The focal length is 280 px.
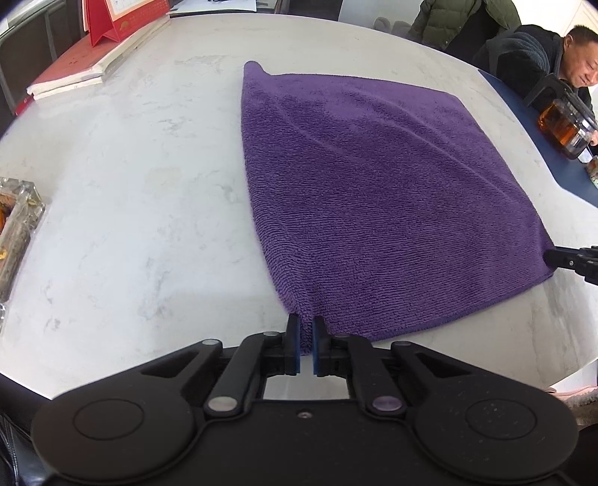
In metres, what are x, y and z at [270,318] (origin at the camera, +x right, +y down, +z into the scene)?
(-0.023, 0.039, 0.172)

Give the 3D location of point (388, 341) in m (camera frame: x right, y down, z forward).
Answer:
(0.055, 0.057, 0.178)

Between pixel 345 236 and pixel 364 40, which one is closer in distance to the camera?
pixel 345 236

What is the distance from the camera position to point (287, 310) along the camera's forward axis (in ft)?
0.56

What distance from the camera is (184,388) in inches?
2.50

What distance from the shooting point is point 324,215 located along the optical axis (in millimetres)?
204

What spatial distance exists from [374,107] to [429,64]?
0.29 m

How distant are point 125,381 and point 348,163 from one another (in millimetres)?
219

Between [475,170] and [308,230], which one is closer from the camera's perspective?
[308,230]

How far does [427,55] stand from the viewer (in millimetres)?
436

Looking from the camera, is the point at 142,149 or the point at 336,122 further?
the point at 336,122

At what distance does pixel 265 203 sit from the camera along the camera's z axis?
19.9 cm

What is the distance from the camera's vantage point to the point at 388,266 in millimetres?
195

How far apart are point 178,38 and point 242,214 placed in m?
0.41

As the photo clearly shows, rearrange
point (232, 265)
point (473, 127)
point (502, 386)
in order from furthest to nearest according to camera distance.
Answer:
point (473, 127)
point (232, 265)
point (502, 386)

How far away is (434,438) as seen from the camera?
45mm

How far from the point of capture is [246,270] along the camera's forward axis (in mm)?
184

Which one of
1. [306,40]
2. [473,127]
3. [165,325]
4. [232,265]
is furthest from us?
[306,40]

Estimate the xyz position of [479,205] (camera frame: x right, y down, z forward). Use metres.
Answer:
(0.173, -0.052, 0.241)

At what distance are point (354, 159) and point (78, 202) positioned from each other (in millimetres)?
253

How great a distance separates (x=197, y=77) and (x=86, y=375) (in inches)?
13.26

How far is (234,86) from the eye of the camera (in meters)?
0.28

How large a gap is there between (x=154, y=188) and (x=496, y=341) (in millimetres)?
310
